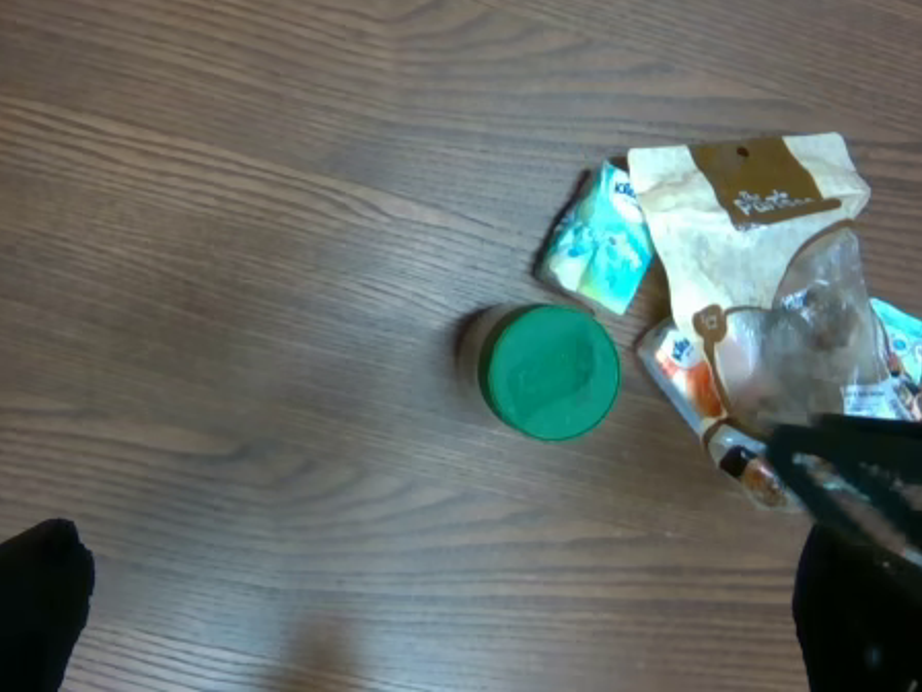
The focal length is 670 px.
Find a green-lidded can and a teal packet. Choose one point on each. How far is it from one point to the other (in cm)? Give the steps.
Green-lidded can: at (542, 365), depth ≈ 31.5 cm
Teal packet: at (601, 248), depth ≈ 37.4 cm
Offset across the image ≈ 7.6 cm
Depth offset = 37.4 − 31.5 = 5.9 cm
Distance = √(offset across the image² + depth offset²) = √(7.6² + 5.9²) = 9.6 cm
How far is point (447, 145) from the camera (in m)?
0.393
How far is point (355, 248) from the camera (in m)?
0.388
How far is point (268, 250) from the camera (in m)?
0.383
